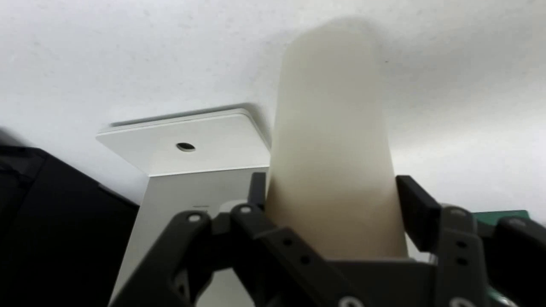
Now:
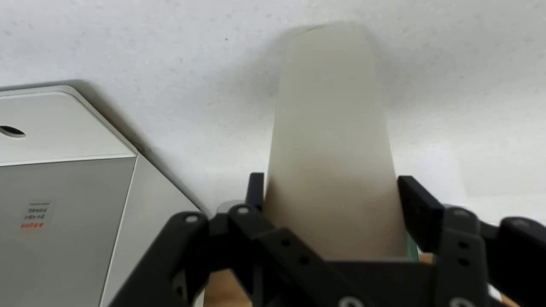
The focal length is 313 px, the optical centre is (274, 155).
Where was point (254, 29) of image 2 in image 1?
[415, 52]
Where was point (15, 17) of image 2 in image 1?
[220, 58]
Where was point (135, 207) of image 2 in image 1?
hidden
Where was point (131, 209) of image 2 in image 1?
hidden
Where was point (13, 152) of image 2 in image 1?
[181, 164]
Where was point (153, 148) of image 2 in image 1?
hidden
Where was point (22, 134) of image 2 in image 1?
[193, 148]
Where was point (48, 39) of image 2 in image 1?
[237, 73]
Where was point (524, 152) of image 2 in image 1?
out of view
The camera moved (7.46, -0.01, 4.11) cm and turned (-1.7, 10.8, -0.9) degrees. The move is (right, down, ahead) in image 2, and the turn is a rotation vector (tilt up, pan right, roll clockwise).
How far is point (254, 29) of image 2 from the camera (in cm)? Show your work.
In image 1: (415, 52)
Lens distortion: small
Without the rotation = (415, 52) rotated by (1.7, -10.8, 0.9) degrees = (351, 50)
Shift in x = 351 - 254 = 97 px
Pixels from centre = 351 - 274 = 77 px
Depth = (focal length * move right - pixels from centre * move ahead) / shift = (313 * 7.46 - 77 * 4.11) / 97 = (2334.98 - 316.47) / 97 = 2018.51 / 97 = 20.8 cm
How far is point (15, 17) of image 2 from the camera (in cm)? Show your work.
In image 1: (220, 58)
Lens distortion: small
Without the rotation = (220, 58) rotated by (1.7, -10.8, 0.9) degrees = (157, 41)
Shift in x = 157 - 15 = 142 px
Pixels from centre = 157 - 274 = -117 px
Depth = (focal length * move right - pixels from centre * move ahead) / shift = (313 * 7.46 - (-117) * 4.11) / 142 = (2334.98 - (-480.87)) / 142 = 2815.85 / 142 = 19.8 cm
